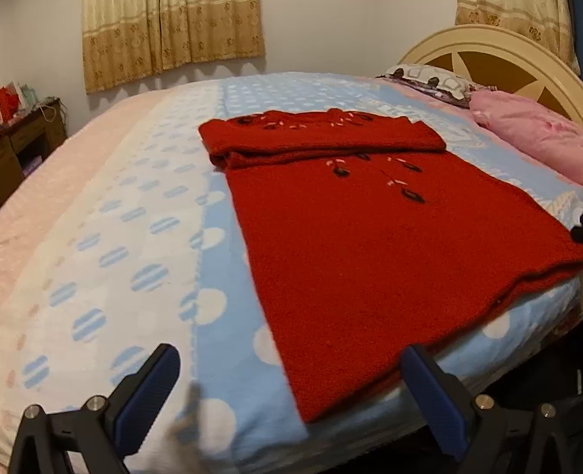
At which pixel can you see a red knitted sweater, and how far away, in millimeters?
(365, 242), 185 millimeters

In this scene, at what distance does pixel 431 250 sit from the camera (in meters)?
0.17

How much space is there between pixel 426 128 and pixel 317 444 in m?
0.49

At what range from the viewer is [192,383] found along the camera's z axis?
11.2 centimetres

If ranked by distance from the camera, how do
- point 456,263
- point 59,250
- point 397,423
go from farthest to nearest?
point 59,250
point 456,263
point 397,423

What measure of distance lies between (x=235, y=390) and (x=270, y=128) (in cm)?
42.7

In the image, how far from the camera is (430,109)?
0.74 m

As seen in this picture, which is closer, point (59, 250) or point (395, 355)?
point (395, 355)

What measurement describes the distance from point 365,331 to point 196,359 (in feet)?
0.29

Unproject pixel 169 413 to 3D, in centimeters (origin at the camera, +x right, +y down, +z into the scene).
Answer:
(-5.9, 8.3, 9.8)

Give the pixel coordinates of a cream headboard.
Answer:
[496,59]

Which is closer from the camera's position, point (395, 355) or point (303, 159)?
point (395, 355)

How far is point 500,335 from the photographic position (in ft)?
0.40

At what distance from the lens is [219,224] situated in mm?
225

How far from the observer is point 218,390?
0.11m

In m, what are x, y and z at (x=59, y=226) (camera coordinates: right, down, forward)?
(-0.285, -0.025, 0.238)

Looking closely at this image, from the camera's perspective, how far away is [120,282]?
16.9cm

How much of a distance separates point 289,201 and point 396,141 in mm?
232

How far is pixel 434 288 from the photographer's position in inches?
5.69
